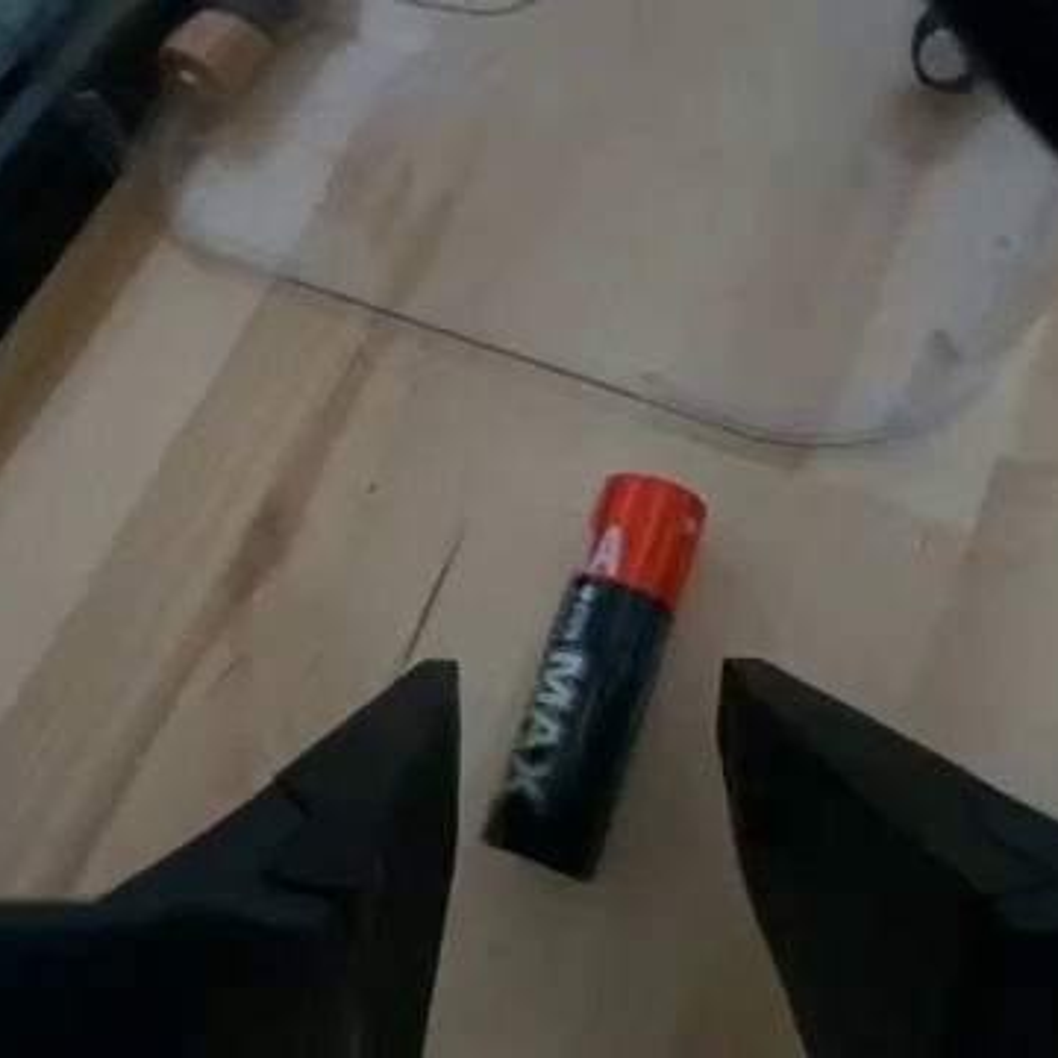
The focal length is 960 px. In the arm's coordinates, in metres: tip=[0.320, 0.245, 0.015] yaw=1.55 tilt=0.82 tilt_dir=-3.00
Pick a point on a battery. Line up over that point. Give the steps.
Battery: at (556, 797)
Going straight down, the gripper lands at: (585, 712)
Gap right in the picture: about -0.004 m
Gap up in the picture: about -0.010 m
Picture right, in the arm's axes = (cos(yaw), sin(yaw)) = (cos(1.55), sin(1.55)) = (0.021, 1.000)
Picture up, in the arm's axes = (-sin(yaw), cos(yaw)) = (-1.000, 0.021)
Move = gap right * picture right + gap up * picture up = -0.004 * (0.021, 1.000) + (-0.010) * (-1.000, 0.021) = (0.010, -0.004) m
Target = tip + move = (0.320, 0.245) + (0.010, -0.004) = (0.330, 0.241) m
Length of the move = sqrt(0.010^2 + (-0.004)^2) = 0.011 m
Lined up already (within 0.02 m)? 0.011 < 0.02, so yes
